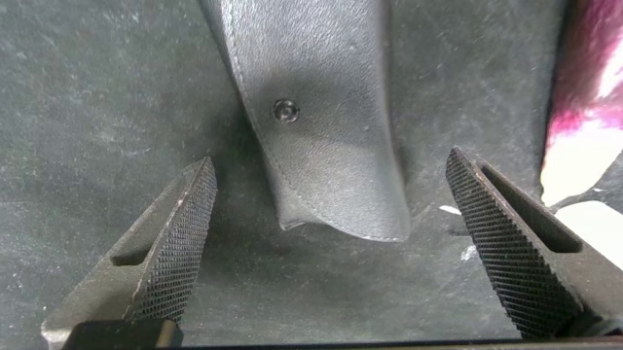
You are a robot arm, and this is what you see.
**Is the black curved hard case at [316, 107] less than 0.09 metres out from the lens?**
No

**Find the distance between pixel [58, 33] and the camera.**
From the viewpoint of this photo, pixel [58, 33] is 11 centimetres away.

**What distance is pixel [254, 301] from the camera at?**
The estimated depth of pixel [254, 301] from the camera is 22 centimetres.

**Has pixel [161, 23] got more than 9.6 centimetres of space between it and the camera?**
Yes

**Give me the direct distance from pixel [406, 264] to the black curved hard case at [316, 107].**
The 3D distance between pixel [406, 264] and the black curved hard case at [316, 107] comes to 17 centimetres.

